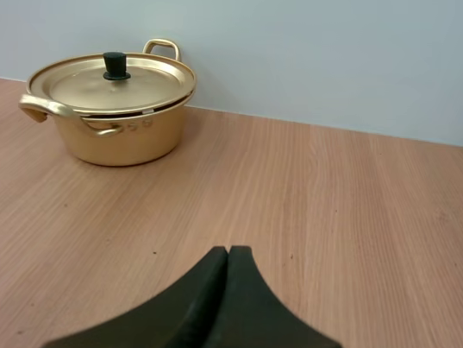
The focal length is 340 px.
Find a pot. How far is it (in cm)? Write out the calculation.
Pixel: (115, 104)
Opposite edges: (55, 122), (193, 90)
Apparent span = √((193 − 55)² + (122 − 90)²) = 142 px
True span ≈ 13.8 cm
Distance from the camera = focal length × true span / apparent span = 340 × 13.8 / 142 = 33.0 cm
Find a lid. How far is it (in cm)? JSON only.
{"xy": [112, 83], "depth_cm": 35.2}
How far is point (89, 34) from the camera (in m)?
0.45
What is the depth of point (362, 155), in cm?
43.4
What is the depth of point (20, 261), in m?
0.25
